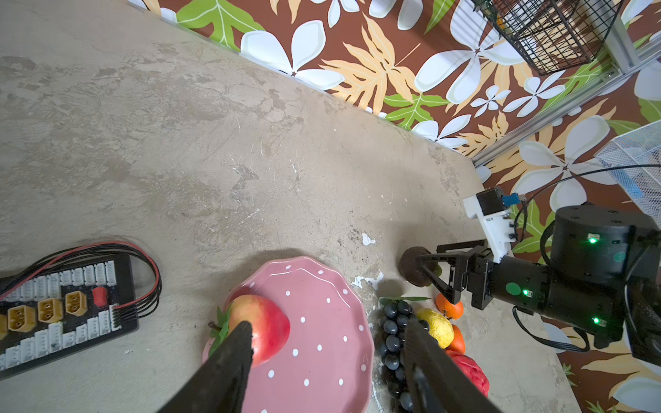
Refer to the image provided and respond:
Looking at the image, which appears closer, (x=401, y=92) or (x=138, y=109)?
(x=138, y=109)

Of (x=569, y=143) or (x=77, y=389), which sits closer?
(x=77, y=389)

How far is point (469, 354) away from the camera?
414 mm

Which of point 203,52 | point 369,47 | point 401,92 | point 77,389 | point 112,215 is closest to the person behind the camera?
point 77,389

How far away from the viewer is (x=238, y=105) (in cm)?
38.5

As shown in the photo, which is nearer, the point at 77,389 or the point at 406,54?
the point at 77,389

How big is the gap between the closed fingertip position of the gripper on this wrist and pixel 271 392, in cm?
19.9

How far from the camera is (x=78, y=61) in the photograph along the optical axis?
11.26 inches

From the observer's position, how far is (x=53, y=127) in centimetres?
24.5

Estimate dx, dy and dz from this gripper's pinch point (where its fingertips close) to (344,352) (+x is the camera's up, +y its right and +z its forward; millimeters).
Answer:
(-124, 20, 196)

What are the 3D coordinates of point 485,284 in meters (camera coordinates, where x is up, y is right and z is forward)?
(-0.096, 0.201, 0.297)

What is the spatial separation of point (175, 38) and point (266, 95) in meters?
0.16

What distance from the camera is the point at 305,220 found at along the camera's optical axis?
13.99 inches

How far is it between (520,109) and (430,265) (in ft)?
2.05

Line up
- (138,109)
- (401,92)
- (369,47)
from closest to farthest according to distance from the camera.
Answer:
(138,109)
(369,47)
(401,92)

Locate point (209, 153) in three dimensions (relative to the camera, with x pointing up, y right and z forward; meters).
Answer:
(0.066, -0.166, 0.322)

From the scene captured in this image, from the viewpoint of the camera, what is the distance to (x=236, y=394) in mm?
80

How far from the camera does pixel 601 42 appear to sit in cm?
52.6

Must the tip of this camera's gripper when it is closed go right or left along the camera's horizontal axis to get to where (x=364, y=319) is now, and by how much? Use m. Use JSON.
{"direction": "right", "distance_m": 0.047}

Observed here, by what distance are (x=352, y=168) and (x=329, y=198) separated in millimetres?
99

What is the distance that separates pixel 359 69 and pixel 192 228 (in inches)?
18.49

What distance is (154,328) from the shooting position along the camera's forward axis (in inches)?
8.61

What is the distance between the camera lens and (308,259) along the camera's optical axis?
0.986 feet

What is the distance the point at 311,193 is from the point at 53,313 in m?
0.29

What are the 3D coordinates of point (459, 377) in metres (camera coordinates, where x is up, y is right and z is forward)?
(-0.047, 0.038, 0.066)

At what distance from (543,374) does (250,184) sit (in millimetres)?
710

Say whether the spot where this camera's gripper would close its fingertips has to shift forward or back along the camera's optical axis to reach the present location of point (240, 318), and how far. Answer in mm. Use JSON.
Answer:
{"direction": "forward", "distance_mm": 111}
